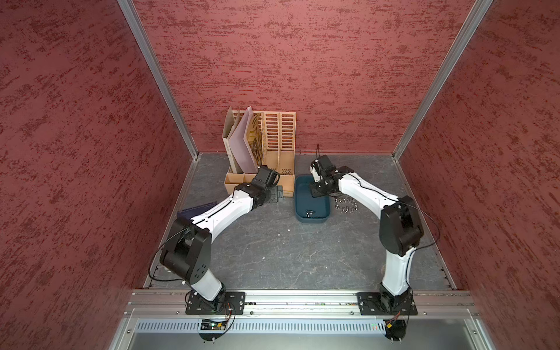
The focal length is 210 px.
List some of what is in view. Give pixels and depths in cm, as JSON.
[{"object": "pink paper folder", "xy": [245, 158], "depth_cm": 102.4}, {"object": "beige plastic file organizer", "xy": [271, 136], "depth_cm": 117.4}, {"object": "pile of silver wing nuts", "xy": [309, 213], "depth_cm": 97.8}, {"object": "patterned gold black booklet", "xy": [255, 138], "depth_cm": 102.2}, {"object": "brown cardboard folder", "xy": [230, 121], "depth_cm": 98.5}, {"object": "aluminium front rail", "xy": [259, 303], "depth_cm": 76.8}]
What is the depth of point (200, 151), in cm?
126.4
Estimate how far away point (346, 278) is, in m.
0.817
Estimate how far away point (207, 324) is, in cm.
73.5
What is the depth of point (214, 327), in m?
0.731
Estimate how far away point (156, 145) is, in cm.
91.2
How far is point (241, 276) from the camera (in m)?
0.815
